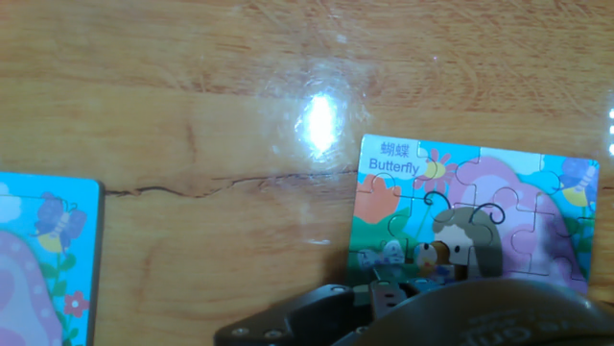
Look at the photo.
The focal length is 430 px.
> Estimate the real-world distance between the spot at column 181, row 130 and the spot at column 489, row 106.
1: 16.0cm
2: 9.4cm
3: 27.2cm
1
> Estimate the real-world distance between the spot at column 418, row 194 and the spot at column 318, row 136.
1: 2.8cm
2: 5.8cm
2
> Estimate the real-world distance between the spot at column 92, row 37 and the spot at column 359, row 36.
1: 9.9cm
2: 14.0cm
2
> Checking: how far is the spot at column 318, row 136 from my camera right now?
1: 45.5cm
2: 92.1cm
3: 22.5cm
3
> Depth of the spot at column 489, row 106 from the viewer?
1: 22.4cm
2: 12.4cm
1
